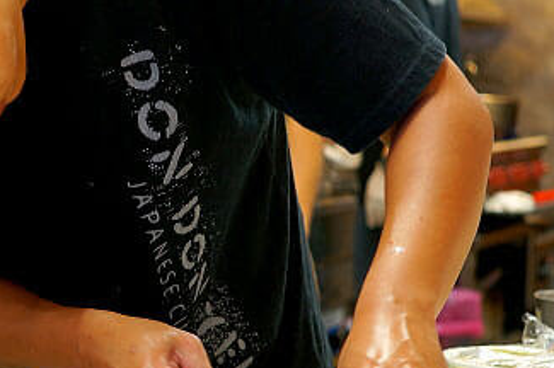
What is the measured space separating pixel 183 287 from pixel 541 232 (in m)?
5.34

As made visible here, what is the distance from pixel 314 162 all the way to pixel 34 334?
1.91 m

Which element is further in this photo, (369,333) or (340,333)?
(340,333)

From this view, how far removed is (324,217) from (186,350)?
383 cm

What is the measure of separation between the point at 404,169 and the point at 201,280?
288 mm

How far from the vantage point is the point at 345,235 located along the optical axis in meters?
5.25

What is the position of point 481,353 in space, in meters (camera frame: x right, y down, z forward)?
(0.26, 0.22, 1.73)

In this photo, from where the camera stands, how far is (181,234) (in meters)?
1.44

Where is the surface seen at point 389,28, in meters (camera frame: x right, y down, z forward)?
(0.11, -0.15, 1.31)

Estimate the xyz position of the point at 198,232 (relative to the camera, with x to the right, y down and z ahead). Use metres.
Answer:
(-0.09, 0.05, 1.45)

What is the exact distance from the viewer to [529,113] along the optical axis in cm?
781

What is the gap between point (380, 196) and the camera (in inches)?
155

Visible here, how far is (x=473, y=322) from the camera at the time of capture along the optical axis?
5.21m

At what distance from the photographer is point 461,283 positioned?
5.82m

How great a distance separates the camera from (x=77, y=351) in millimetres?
1318

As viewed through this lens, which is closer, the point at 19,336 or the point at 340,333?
the point at 19,336

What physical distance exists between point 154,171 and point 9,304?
216 mm

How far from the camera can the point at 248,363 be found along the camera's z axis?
153cm

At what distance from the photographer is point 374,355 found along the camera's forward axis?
45.7 inches

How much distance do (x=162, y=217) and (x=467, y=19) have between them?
235 inches
